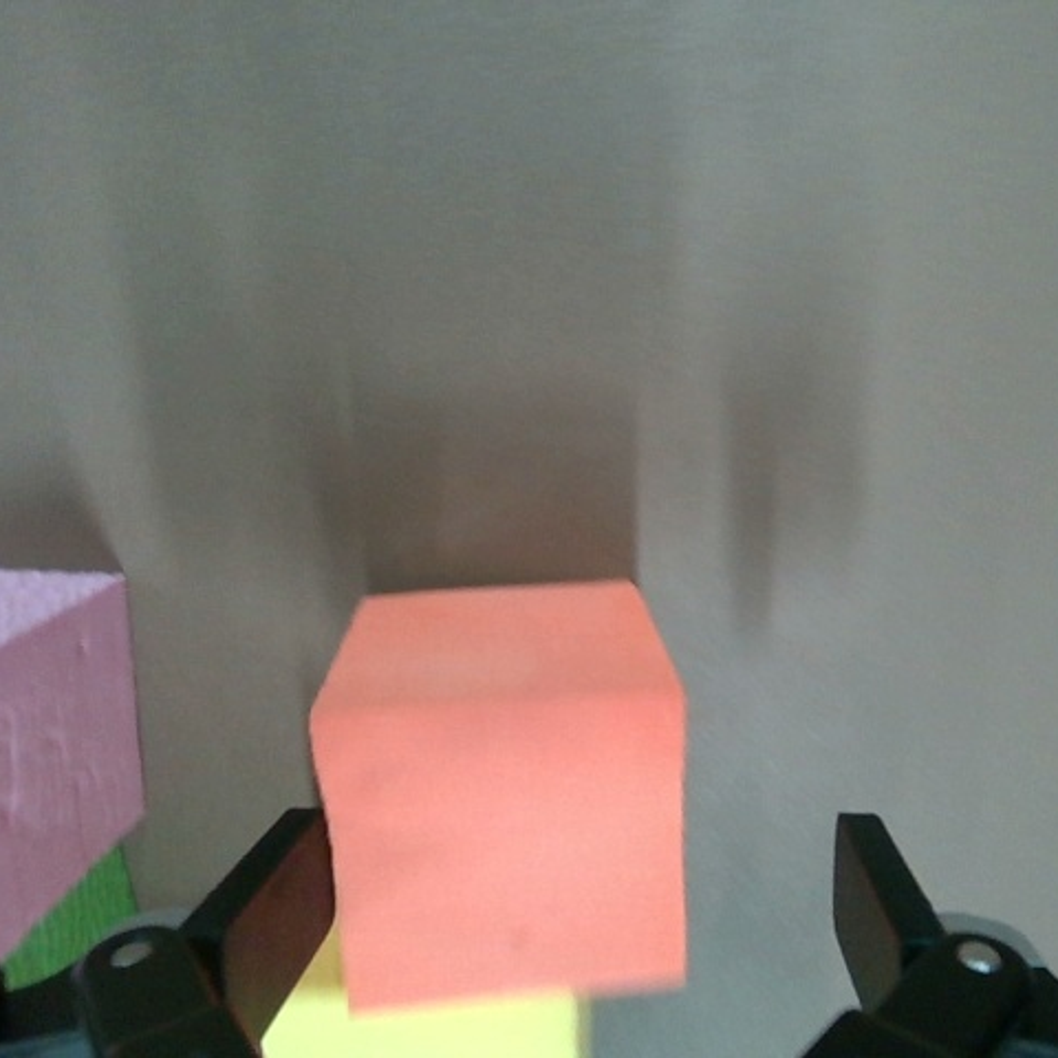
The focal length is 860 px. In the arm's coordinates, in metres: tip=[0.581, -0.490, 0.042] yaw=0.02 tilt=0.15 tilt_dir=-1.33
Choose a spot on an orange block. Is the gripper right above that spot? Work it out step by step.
Orange block: at (501, 787)
Going straight down, the gripper lands at: (583, 861)
Error right in the picture ≈ -0.012 m
Error up in the picture ≈ 0.026 m
Picture right, in the arm's axes = (cos(yaw), sin(yaw)) = (cos(0.02), sin(0.02)) = (1.000, 0.020)
Picture up, in the arm's axes = (-sin(yaw), cos(yaw)) = (-0.020, 1.000)
Move = error right × picture right + error up × picture up = -0.012 × (1.000, 0.020) + 0.026 × (-0.020, 1.000) = (-0.013, 0.026) m
New position = tip + move = (0.581, -0.490) + (-0.013, 0.026) = (0.568, -0.464) m
Distance to move = √((-0.013)² + 0.026²) = 0.029 m
Lined up (within 0.02 m)? 0.029 ≥ 0.02, so no
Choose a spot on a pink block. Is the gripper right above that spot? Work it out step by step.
Pink block: at (23, 752)
Going straight down, the gripper lands at: (583, 861)
Error right in the picture ≈ -0.110 m
Error up in the picture ≈ 0.021 m
Picture right, in the arm's axes = (cos(yaw), sin(yaw)) = (cos(0.02), sin(0.02)) = (1.000, 0.020)
Picture up, in the arm's axes = (-sin(yaw), cos(yaw)) = (-0.020, 1.000)
Move = error right × picture right + error up × picture up = -0.110 × (1.000, 0.020) + 0.021 × (-0.020, 1.000) = (-0.110, 0.019) m
New position = tip + move = (0.581, -0.490) + (-0.110, 0.019) = (0.471, -0.471) m
Distance to move = √((-0.110)² + 0.019²) = 0.112 m
Lined up (within 0.02 m)? 0.112 ≥ 0.02, so no
